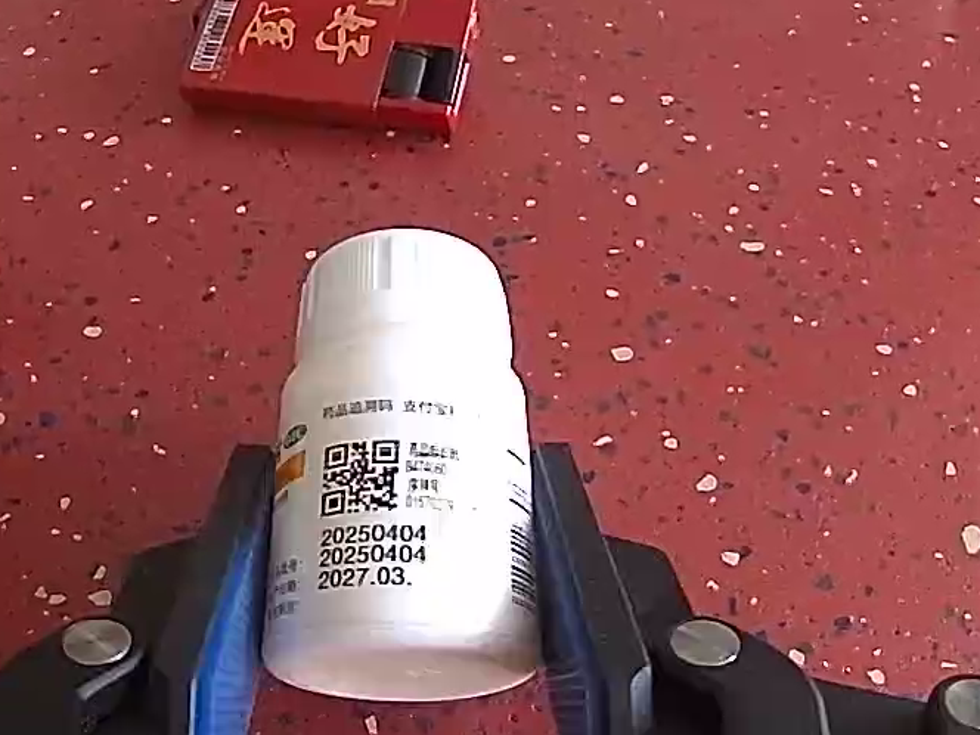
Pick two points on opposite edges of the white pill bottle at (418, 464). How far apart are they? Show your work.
Actual size ≈ 2.9 cm
Edge pixels: (278, 464), (527, 464)
Apparent size = 527 - 278 = 249 px
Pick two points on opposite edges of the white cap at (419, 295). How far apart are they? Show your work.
Actual size ≈ 2.7 cm
Edge pixels: (303, 289), (507, 300)
Apparent size = √((507 - 303)² + (300 - 289)²) = 204 px
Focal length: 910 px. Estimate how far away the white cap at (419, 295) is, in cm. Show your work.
Distance = focal length × actual size / apparent size = 910 × 2.7 / 204 = 12.0 cm
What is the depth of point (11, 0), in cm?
26.9
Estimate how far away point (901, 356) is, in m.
0.149
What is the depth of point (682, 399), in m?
0.149
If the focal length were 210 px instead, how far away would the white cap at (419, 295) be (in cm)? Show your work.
Distance = focal length × actual size / apparent size = 210 × 2.7 / 204 = 2.8 cm
